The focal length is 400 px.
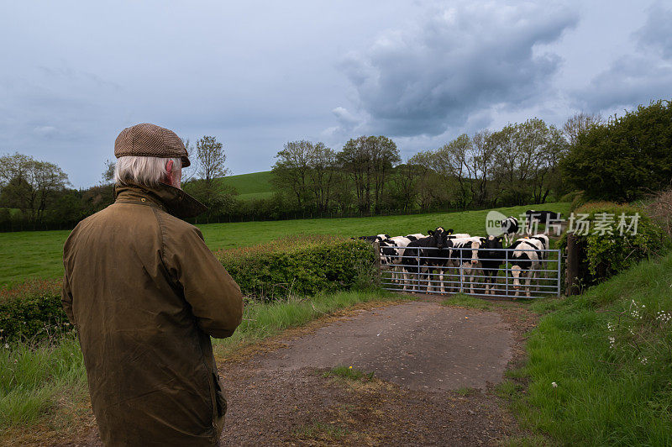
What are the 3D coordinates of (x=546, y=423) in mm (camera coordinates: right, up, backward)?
(1827, -1732, -3498)

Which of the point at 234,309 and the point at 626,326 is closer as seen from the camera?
the point at 234,309

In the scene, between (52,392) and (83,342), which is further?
(52,392)

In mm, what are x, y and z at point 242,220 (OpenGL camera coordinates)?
(-11437, 359, -49188)

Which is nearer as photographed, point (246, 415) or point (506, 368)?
point (246, 415)

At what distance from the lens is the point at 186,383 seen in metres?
1.87

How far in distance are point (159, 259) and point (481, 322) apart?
22.6 ft

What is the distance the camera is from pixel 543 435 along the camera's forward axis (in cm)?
338

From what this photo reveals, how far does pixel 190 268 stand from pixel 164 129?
78cm

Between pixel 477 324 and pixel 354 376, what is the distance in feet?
11.4

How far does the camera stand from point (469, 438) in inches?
133

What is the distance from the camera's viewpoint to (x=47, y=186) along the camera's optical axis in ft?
145

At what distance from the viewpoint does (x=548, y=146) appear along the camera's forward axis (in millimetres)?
46000

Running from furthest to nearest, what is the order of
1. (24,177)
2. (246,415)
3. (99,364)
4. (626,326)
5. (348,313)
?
1. (24,177)
2. (348,313)
3. (626,326)
4. (246,415)
5. (99,364)

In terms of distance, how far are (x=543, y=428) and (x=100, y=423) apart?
3.41 metres

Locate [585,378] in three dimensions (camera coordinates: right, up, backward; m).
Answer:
(2.59, -1.61, -4.19)

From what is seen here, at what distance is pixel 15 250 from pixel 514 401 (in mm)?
31026

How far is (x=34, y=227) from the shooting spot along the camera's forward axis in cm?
4109

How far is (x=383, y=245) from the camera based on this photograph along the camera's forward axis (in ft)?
44.9

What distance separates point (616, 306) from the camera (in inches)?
230

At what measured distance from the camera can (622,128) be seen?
25719 millimetres

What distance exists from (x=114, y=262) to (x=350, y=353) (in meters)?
4.20

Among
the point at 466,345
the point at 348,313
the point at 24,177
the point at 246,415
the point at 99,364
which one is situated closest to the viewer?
the point at 99,364
